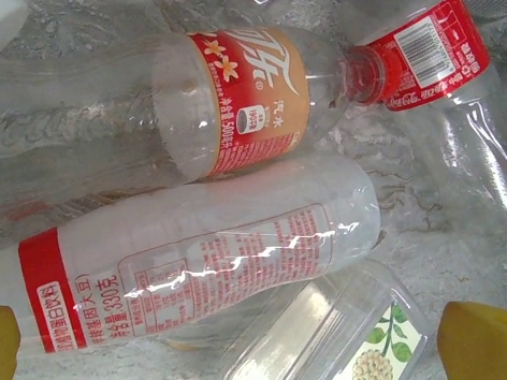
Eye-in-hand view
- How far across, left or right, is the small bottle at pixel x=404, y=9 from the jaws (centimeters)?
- 9.7 cm to the right
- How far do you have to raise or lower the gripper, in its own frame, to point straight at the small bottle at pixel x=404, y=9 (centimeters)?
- 5.3 cm up
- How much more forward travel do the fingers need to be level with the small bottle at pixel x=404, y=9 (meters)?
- roughly 0.176 m
